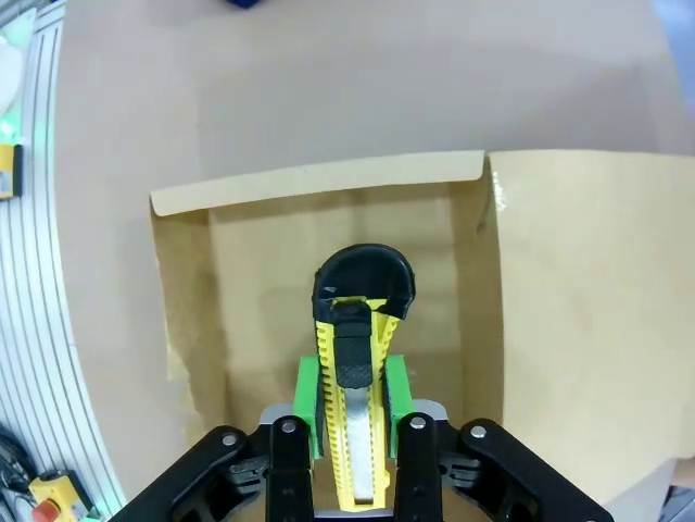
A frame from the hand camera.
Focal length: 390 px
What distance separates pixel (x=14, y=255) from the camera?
It's roughly 419 millimeters from the lens.
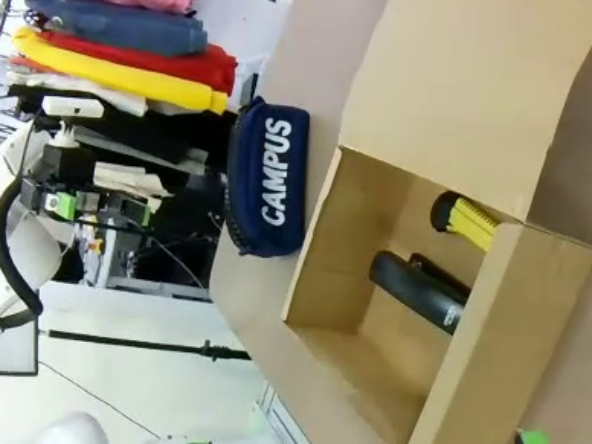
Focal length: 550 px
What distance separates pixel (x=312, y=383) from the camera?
It's roughly 627 millimeters from the lens.
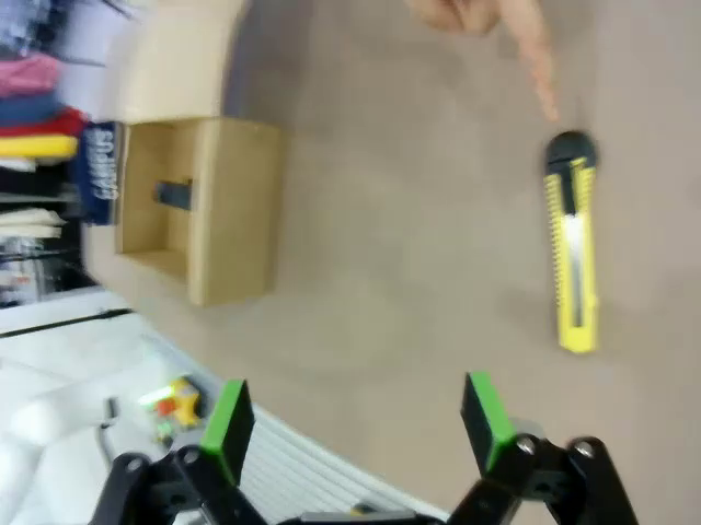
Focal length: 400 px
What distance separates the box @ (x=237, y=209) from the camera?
It's roughly 366 millimeters from the lens.
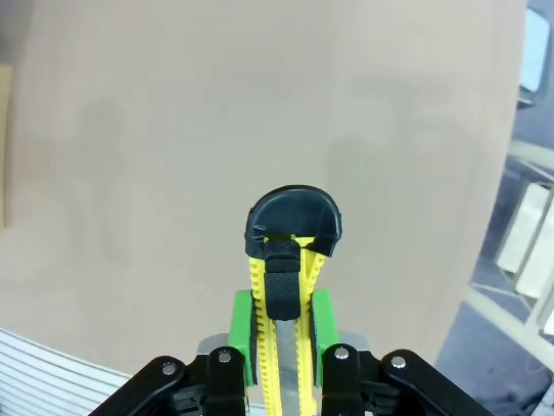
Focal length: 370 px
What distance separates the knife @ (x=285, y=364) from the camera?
It's roughly 138 millimeters from the lens.
